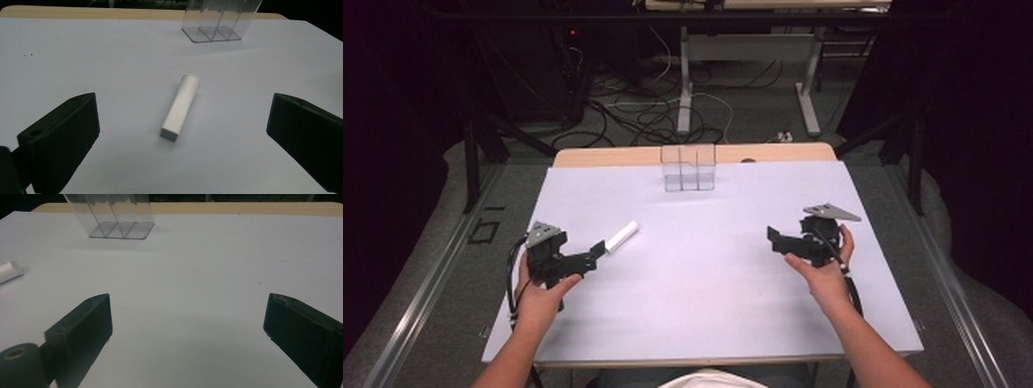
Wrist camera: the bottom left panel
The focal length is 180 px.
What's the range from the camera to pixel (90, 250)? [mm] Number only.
325

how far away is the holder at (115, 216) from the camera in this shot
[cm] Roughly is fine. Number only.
30

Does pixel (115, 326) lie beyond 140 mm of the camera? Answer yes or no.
Yes

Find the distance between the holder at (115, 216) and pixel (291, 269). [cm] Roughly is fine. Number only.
28

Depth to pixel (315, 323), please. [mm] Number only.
66

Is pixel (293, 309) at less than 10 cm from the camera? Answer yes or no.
Yes

